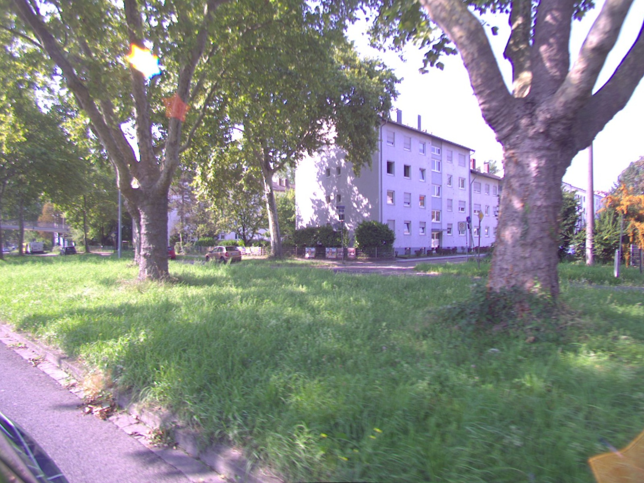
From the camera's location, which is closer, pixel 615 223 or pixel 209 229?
pixel 615 223

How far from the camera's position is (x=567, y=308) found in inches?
175

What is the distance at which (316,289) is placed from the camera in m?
9.83

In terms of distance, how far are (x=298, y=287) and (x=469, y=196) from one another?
1706 inches

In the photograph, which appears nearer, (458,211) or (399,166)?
(399,166)

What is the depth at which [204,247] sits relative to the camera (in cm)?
4988

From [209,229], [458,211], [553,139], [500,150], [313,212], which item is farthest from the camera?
[209,229]

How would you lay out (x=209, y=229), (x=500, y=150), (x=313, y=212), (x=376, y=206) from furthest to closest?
(x=209, y=229) > (x=313, y=212) > (x=376, y=206) > (x=500, y=150)

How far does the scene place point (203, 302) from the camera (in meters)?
8.46

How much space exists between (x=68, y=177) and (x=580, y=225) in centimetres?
3358

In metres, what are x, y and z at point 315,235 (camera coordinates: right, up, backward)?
(-0.57, 0.54, -35.81)

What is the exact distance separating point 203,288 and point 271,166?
90.1ft

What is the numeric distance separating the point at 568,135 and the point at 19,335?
9.00 metres

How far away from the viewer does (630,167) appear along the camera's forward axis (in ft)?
181

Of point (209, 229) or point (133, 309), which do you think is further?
point (209, 229)

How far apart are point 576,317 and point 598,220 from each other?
21.7 metres

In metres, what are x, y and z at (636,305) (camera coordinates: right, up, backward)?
(5.27, -1.04, -6.49)

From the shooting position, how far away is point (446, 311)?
656 centimetres

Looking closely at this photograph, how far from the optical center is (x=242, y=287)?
428 inches

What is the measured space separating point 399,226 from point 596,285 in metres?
24.5

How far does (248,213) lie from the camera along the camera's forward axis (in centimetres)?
4393

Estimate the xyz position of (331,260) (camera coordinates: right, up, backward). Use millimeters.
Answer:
(859, -1611, -34437)

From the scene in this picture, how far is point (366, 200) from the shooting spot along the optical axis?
37795 millimetres
